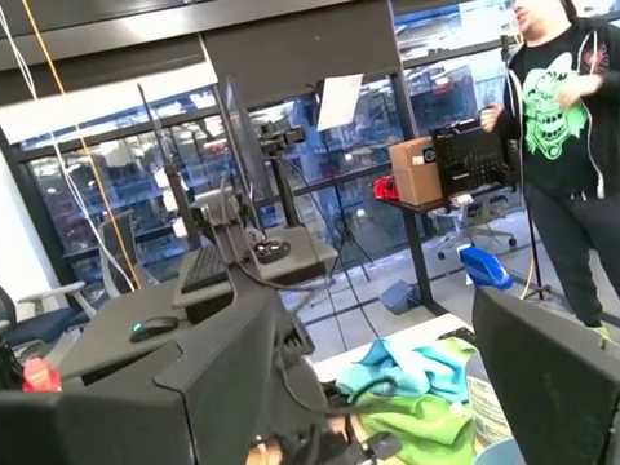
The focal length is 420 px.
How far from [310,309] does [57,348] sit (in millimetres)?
1774

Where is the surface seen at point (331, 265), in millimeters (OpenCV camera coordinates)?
(63, 93, 1192)

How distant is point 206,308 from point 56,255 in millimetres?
3074

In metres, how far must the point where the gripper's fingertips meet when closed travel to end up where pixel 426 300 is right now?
2.964

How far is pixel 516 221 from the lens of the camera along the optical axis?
3759mm

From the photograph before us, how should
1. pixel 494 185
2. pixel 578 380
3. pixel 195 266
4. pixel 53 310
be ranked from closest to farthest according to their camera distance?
pixel 578 380
pixel 195 266
pixel 494 185
pixel 53 310

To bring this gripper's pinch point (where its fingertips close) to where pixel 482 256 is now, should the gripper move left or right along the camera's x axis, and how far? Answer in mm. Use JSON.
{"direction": "right", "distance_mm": 194}

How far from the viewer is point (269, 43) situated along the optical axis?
3382 millimetres

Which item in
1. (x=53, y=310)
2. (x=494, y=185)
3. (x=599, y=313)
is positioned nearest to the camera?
(x=599, y=313)

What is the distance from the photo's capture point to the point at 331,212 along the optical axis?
3.808 metres

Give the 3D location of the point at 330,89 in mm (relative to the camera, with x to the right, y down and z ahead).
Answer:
(163, -1127, 3300)

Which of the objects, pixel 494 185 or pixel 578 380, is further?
pixel 494 185

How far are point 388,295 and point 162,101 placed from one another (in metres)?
2.364

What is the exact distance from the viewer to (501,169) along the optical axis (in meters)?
2.438

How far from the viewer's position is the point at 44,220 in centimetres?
353.8

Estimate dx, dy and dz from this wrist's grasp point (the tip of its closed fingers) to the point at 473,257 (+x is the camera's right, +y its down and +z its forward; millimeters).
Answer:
(186, 13, 401)

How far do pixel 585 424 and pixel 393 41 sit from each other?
3.866 m

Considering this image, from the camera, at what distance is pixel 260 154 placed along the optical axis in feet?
4.401

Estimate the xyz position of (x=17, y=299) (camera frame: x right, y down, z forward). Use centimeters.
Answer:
(-220.5, 50.3, 330.4)

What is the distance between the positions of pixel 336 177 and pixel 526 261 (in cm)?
171.7

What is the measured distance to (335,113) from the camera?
338.3 centimetres

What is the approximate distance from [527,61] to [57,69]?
328.5 centimetres

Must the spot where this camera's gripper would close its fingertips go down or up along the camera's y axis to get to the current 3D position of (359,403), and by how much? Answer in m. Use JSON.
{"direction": "down", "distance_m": 0.258}

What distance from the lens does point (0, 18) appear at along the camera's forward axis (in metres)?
3.116

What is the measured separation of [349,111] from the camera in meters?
3.410

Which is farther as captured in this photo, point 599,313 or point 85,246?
point 85,246

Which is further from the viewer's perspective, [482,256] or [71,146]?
[71,146]
